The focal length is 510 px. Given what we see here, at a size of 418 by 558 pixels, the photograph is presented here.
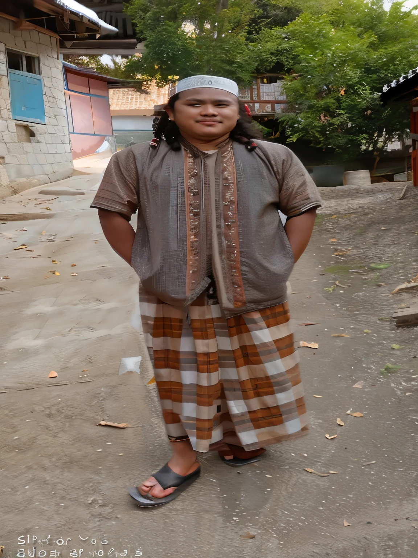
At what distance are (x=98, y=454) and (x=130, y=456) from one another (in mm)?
160

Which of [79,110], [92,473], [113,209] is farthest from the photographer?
[79,110]

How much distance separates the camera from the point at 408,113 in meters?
16.3

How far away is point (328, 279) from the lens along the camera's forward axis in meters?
5.11

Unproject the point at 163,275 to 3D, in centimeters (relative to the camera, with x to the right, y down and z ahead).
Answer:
(-17, -1, 187)

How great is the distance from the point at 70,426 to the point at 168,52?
54.3 feet

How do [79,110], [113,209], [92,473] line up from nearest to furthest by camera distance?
[113,209]
[92,473]
[79,110]

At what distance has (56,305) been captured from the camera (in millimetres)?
4844

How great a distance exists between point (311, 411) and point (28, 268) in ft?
14.7

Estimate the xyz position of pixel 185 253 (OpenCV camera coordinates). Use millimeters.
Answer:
(-85, -92, 1874)

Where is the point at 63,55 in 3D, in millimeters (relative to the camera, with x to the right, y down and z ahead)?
(-4947, -7596, 17453)

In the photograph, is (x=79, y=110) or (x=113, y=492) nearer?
(x=113, y=492)

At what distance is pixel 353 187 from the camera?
1109cm

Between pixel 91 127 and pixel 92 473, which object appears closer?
pixel 92 473

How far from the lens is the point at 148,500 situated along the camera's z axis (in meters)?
2.01

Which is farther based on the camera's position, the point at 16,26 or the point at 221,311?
the point at 16,26

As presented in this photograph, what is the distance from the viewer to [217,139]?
6.43 ft

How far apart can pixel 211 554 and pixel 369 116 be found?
1695 centimetres

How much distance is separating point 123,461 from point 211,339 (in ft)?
2.71

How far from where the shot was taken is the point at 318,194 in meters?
1.98

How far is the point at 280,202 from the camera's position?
1975 millimetres

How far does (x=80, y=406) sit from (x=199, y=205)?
158 centimetres

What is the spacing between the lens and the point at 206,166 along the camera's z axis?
1.92 metres
